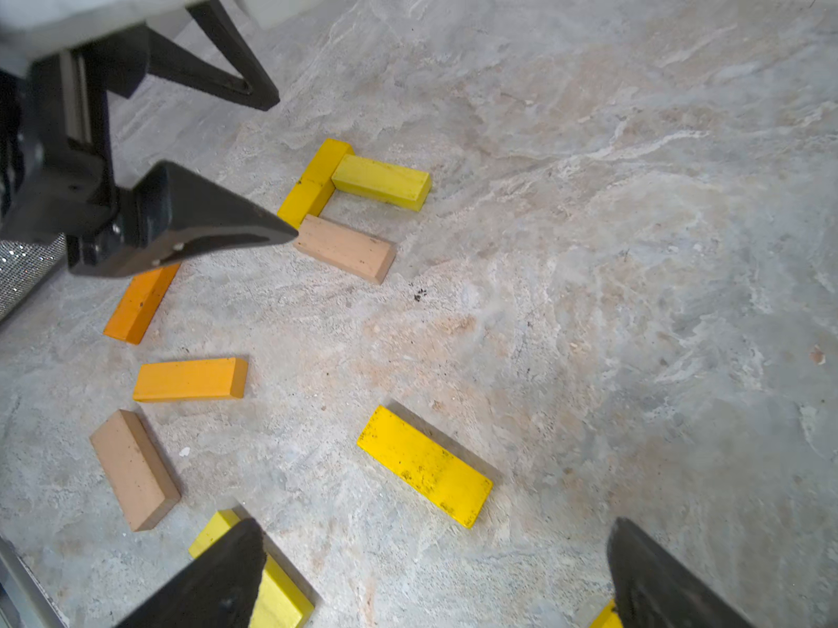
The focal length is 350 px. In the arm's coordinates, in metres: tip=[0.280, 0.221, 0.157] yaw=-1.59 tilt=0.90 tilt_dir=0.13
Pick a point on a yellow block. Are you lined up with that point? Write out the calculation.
Yellow block: at (442, 478)
Where the gripper would land if it went straight down: (470, 517)
Gap right in the image ≈ -0.017 m
Gap up in the image ≈ 0.021 m
Image right, in the arm's axes = (cos(yaw), sin(yaw)) = (cos(-1.59), sin(-1.59)) = (-0.019, -1.000)
Image up, in the arm's axes = (-sin(yaw), cos(yaw)) = (1.000, -0.019)
Move = gap right · image right + gap up · image up = -0.017 · (-0.019, -1.000) + 0.021 · (1.000, -0.019) = (0.021, 0.017) m
New position = tip + move = (0.280, 0.221) + (0.021, 0.017) = (0.301, 0.238) m
Distance to move = √(0.021² + 0.017²) = 0.027 m
Lined up (within 0.02 m)? 0.027 ≥ 0.02, so no
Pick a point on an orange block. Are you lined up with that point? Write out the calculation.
Orange block: at (128, 323)
Where the gripper would land if it went straight down: (470, 517)
Gap right in the image ≈ -0.305 m
Gap up in the image ≈ 0.144 m
Image right, in the arm's axes = (cos(yaw), sin(yaw)) = (cos(-1.59), sin(-1.59)) = (-0.019, -1.000)
Image up, in the arm's axes = (-sin(yaw), cos(yaw)) = (1.000, -0.019)
Move = gap right · image right + gap up · image up = -0.305 · (-0.019, -1.000) + 0.144 · (1.000, -0.019) = (0.150, 0.302) m
New position = tip + move = (0.280, 0.221) + (0.150, 0.302) = (0.430, 0.523) m
Distance to move = √(0.150² + 0.302²) = 0.337 m
Lined up (within 0.02 m)? 0.337 ≥ 0.02, so no
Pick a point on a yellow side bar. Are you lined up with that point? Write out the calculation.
Yellow side bar: at (195, 378)
Where the gripper would land if it went straight down: (470, 517)
Gap right in the image ≈ -0.221 m
Gap up in the image ≈ 0.093 m
Image right, in the arm's axes = (cos(yaw), sin(yaw)) = (cos(-1.59), sin(-1.59)) = (-0.019, -1.000)
Image up, in the arm's axes = (-sin(yaw), cos(yaw)) = (1.000, -0.019)
Move = gap right · image right + gap up · image up = -0.221 · (-0.019, -1.000) + 0.093 · (1.000, -0.019) = (0.097, 0.219) m
New position = tip + move = (0.280, 0.221) + (0.097, 0.219) = (0.377, 0.440) m
Distance to move = √(0.097² + 0.219²) = 0.240 m
Lined up (within 0.02 m)? 0.240 ≥ 0.02, so no
